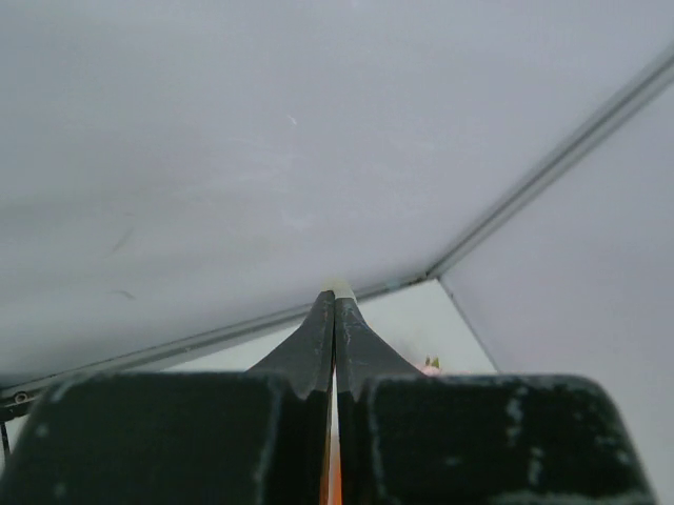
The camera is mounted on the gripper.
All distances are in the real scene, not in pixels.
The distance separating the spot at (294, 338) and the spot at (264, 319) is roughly 0.52 m.
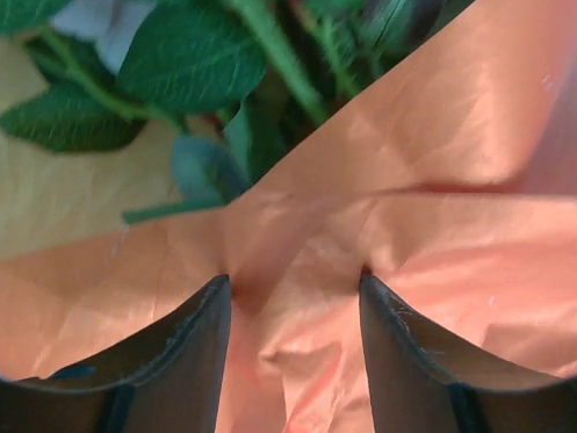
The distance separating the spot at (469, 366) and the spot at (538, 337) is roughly 0.11 m.
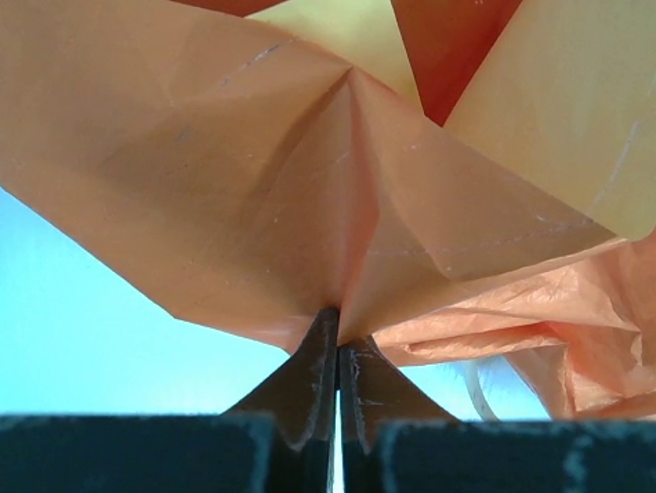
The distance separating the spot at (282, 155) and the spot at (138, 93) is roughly 0.04 m.
